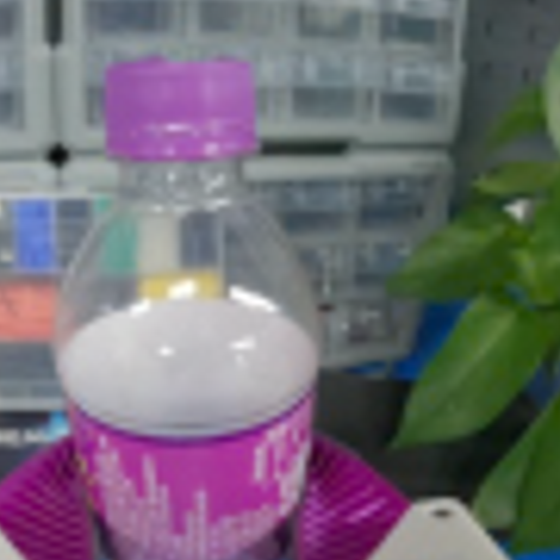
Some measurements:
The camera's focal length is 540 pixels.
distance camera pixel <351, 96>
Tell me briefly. Roughly 35.0 cm from the viewpoint.
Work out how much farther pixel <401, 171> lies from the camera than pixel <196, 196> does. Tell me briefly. Looks like 29.1 cm.
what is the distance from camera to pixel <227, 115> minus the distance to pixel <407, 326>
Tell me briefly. About -37.4 cm.
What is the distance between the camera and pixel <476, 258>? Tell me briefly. It's 31.4 cm away.
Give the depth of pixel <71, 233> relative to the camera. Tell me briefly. Roughly 28.5 cm.
